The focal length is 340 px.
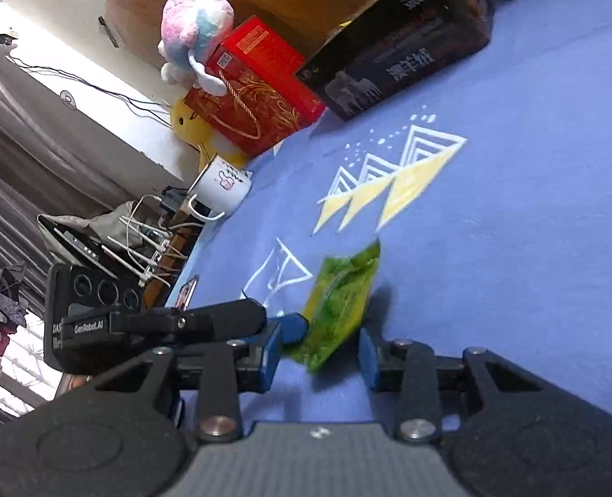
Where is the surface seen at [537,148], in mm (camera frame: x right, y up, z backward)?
(100, 44, -118)

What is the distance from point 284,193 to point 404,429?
1.114 ft

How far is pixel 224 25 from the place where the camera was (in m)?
0.46

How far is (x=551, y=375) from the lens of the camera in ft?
0.24

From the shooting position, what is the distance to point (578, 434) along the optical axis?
0.132 ft

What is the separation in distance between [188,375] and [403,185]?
16.0cm

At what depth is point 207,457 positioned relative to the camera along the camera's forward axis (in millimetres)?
47

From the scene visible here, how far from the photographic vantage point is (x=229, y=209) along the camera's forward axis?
56.3 cm

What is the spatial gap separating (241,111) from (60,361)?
0.49 meters

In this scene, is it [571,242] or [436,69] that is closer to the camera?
[571,242]

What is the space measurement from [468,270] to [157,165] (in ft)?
2.80

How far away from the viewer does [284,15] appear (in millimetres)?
460

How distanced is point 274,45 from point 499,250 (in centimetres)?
51.4

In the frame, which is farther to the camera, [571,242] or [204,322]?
[204,322]

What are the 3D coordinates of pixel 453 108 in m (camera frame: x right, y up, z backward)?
(0.096, 0.092, -0.193)

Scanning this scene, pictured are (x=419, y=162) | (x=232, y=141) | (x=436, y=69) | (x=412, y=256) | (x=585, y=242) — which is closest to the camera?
(x=585, y=242)

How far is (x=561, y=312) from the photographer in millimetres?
81

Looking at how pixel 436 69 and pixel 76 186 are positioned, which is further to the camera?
pixel 76 186

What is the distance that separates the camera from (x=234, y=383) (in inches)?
2.89

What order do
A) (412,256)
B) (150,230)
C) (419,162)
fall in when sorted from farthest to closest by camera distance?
(150,230)
(419,162)
(412,256)

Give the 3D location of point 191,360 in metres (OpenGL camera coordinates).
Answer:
(-0.033, -0.032, -0.089)

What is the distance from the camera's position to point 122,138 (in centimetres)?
75.6

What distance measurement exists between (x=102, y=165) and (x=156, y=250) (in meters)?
0.35
